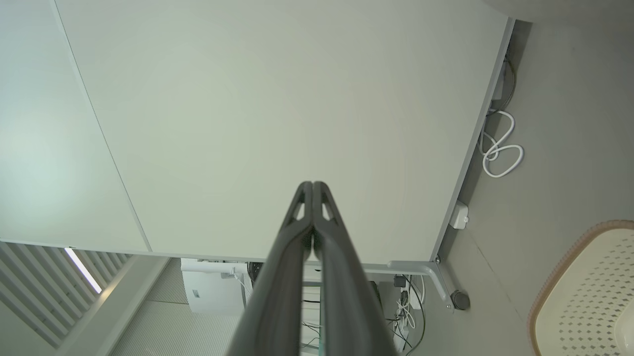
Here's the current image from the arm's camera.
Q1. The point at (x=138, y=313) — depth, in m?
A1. 2.466 metres from the camera.

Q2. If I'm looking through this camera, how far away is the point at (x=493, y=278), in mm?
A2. The depth is 696 millimetres.

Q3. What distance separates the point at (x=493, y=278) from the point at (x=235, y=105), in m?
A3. About 0.908 metres apart.

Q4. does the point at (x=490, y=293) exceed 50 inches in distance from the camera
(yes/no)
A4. no

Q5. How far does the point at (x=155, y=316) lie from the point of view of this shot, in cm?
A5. Roughly 242.7 centimetres.

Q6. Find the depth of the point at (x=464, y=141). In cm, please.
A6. 70.6 centimetres.

